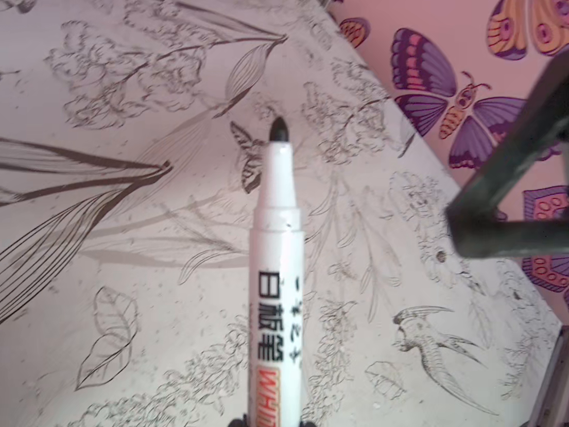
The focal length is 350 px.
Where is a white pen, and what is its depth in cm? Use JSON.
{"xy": [275, 235], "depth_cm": 8.1}
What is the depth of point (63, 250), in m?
0.25
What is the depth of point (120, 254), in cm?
27.1
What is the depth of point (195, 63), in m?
0.41
